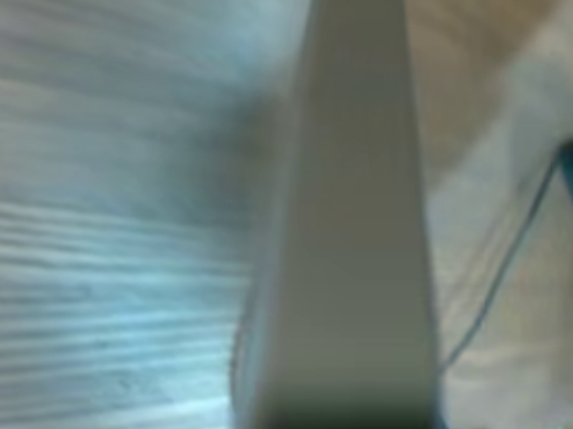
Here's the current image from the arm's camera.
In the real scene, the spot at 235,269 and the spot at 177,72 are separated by ten centimetres, point to point.
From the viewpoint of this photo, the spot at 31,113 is twenty-one centimetres away.
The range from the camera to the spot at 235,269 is thirty centimetres.
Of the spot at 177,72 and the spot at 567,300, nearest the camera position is the spot at 177,72.
